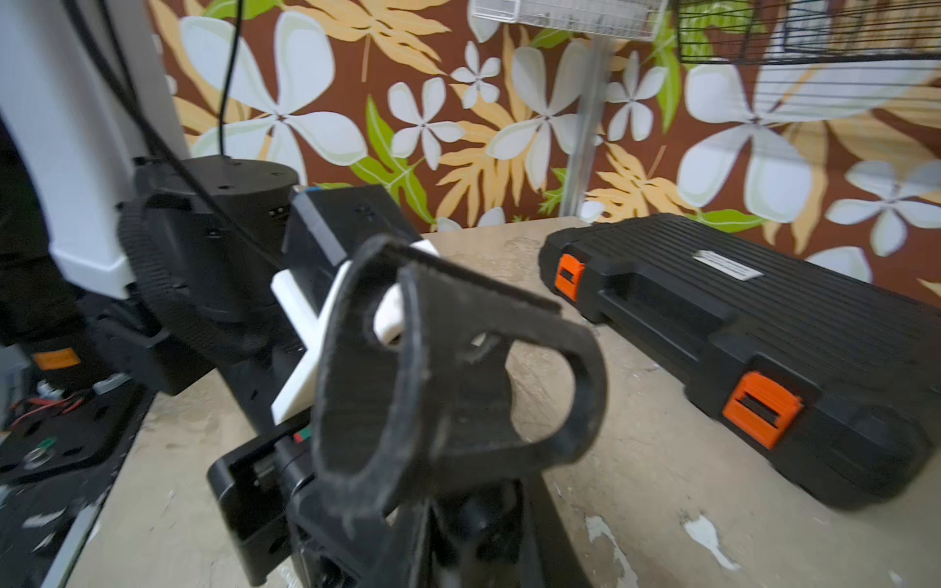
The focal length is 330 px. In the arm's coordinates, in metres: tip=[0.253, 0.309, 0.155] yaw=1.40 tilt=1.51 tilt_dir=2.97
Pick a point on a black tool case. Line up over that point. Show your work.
Black tool case: at (802, 354)
Going straight down, the gripper lands: below the picture
Error right in the picture ≈ 0.267 m
Error up in the picture ≈ 0.150 m
Picture right, in the arm's axes = (cos(yaw), sin(yaw)) = (cos(1.40), sin(1.40)) = (0.170, 0.985)
Picture up, in the arm's axes = (-sin(yaw), cos(yaw)) = (-0.985, 0.170)
Move = error right × picture right + error up × picture up = 0.267 × (0.170, 0.985) + 0.150 × (-0.985, 0.170) = (-0.102, 0.288) m
Goal = tip + move = (0.253, 0.309) + (-0.102, 0.288) = (0.151, 0.597) m
Distance to move = √((-0.102)² + 0.288²) = 0.306 m
Lined up already (within 0.02 m)? 0.306 ≥ 0.02, so no
